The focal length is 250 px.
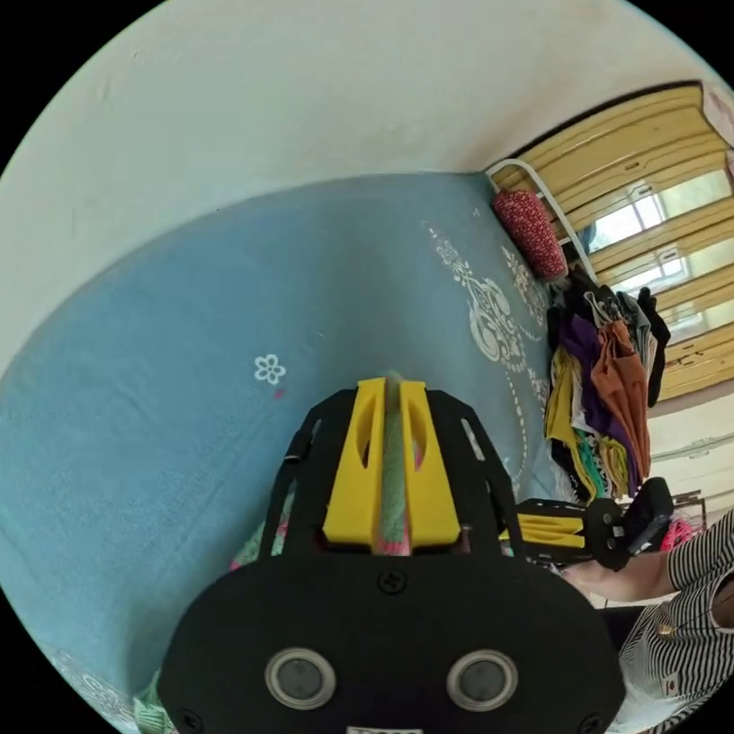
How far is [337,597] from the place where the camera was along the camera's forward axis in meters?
0.040

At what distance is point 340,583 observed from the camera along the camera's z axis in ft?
0.139

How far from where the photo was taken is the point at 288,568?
0.150 ft

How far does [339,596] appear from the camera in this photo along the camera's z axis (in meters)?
0.040

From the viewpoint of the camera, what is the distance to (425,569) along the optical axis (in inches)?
1.71

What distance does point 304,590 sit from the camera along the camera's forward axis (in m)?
0.041
